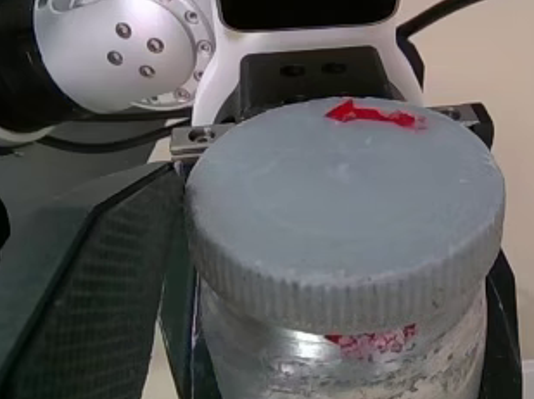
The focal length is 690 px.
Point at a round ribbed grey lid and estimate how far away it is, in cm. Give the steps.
Position in the image: (348, 225)
Endpoints: (190, 215), (502, 215)
Span in the image = 502 − 190 = 312 px
Actual span ≈ 4.1 cm
Distance from the camera = focal length × actual span ÷ span in the image = 690 × 4.1 ÷ 312 = 9.1 cm
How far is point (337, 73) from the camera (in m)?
0.161
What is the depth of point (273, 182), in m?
0.098
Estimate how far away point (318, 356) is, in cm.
8.5
